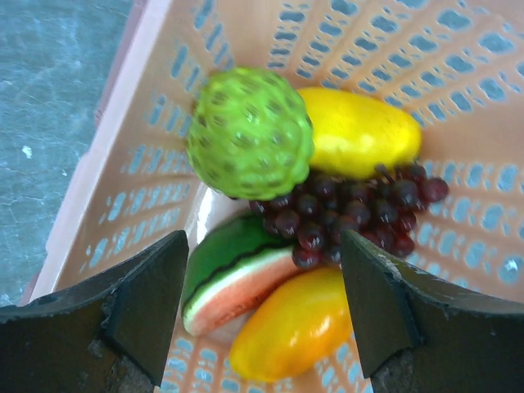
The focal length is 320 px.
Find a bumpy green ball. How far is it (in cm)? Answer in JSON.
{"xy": [250, 145], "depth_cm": 15.7}
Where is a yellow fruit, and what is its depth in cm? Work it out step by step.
Position in the image: (361, 133)
Edge pixels: (347, 176), (363, 96)
Size in pixels = sqrt((363 - 347)^2 + (176 - 96)^2) = 82 px
True size ≈ 5.7 cm
Depth = focal length * true size / size in pixels = 320 * 5.7 / 82 = 22.2 cm
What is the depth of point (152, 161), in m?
0.15
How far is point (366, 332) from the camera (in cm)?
11.0
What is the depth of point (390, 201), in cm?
20.9
